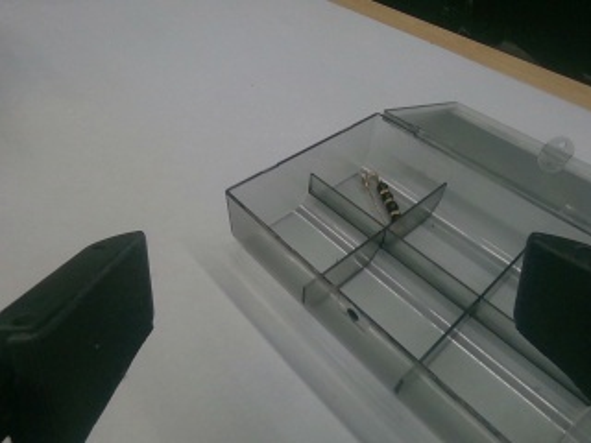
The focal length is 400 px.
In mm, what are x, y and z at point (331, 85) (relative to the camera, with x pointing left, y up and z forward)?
(-34, 128, 379)

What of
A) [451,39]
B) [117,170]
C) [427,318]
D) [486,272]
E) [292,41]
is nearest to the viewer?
[427,318]

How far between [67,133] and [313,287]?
9.63 inches

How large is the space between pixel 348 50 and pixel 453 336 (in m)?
0.336

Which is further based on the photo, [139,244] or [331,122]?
[331,122]

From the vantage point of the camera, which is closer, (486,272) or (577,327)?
(577,327)

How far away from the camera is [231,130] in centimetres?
32.2

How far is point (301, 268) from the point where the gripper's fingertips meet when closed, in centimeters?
7.0

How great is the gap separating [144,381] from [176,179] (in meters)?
0.141

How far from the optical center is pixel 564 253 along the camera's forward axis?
79 millimetres

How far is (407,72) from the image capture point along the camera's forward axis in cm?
40.3

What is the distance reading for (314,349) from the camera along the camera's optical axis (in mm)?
198

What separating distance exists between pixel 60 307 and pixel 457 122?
343mm

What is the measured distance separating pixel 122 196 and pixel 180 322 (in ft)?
0.349

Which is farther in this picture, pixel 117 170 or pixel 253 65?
pixel 253 65

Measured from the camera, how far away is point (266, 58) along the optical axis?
0.414m

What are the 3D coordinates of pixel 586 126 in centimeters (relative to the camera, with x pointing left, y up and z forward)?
(-25.2, 8.2, 35.0)

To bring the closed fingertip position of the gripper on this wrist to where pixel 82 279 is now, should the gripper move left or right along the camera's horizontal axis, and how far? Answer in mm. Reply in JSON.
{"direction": "left", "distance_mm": 43}

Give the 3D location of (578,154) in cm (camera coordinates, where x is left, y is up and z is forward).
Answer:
(-22.6, 5.4, 32.2)

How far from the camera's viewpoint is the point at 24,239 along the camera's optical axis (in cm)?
23.4

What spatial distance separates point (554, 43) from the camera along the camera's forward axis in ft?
6.012

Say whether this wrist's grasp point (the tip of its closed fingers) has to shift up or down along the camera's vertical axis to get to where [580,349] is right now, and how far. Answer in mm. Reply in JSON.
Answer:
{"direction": "down", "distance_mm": 18}

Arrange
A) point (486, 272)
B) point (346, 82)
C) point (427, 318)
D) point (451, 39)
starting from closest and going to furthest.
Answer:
point (427, 318) → point (486, 272) → point (346, 82) → point (451, 39)

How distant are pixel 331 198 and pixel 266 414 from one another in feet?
0.415

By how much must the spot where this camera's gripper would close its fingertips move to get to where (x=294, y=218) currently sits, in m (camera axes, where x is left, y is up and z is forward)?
(0.007, 0.008, 0.141)

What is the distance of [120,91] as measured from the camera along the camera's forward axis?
355mm

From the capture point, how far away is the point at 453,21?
1908mm
